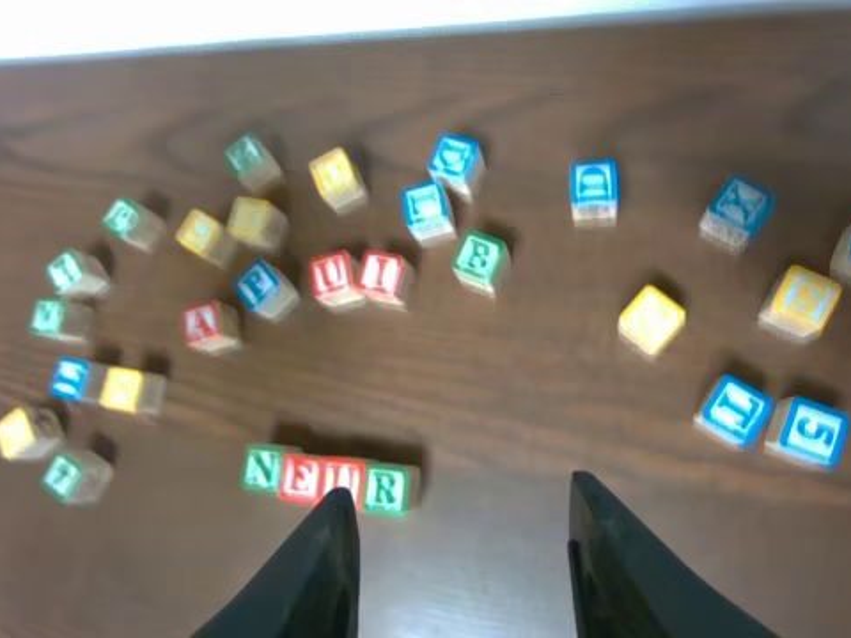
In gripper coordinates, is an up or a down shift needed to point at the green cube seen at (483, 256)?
down

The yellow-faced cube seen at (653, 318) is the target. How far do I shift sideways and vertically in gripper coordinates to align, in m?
0.128 to the right and 0.078 down

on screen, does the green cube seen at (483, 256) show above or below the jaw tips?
above

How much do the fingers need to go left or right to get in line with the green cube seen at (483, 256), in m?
0.024 to the right

